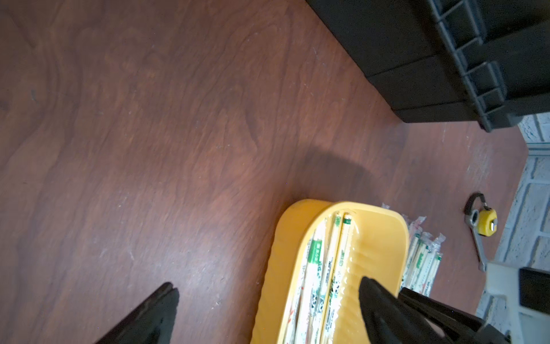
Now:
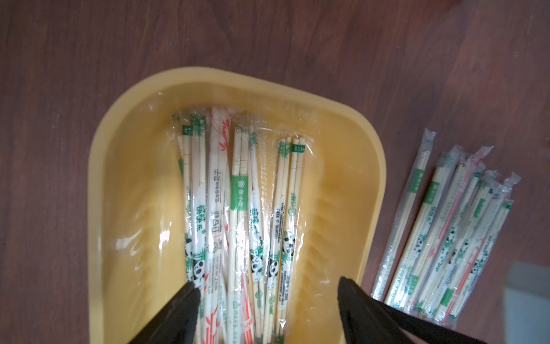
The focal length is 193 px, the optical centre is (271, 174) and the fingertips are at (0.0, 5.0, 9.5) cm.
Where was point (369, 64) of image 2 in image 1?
[346, 160]
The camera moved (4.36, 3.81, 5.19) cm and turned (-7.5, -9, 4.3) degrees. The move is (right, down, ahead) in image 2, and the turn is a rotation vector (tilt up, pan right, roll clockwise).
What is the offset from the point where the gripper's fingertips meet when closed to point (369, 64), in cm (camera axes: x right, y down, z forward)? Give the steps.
Match in image 1: (346, 160)
Lens distortion: small, but non-square pixels can throw off triangulation
Depth by eye ≈ 17.8 cm
Right of the camera ≈ 9.1 cm
Down from the camera ≈ -9.5 cm
Offset = (right, down, depth) − fingertips = (9.1, -9.5, 17.8) − (0.0, 5.0, 9.5) = (9.1, -14.5, 8.3) cm
Is that point where the fingertips would close? no
